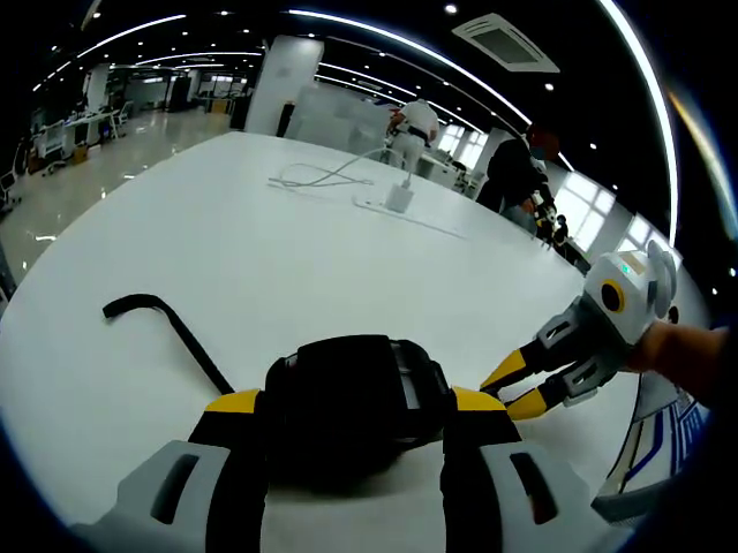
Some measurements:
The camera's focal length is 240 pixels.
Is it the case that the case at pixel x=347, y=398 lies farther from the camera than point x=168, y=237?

Nope

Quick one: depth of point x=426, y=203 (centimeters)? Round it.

Approximately 66 centimeters

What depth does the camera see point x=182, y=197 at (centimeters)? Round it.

Approximately 28 centimeters

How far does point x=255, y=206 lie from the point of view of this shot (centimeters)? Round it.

Approximately 32 centimeters

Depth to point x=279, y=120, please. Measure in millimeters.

Approximately 3090 millimeters

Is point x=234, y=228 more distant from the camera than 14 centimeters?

Yep

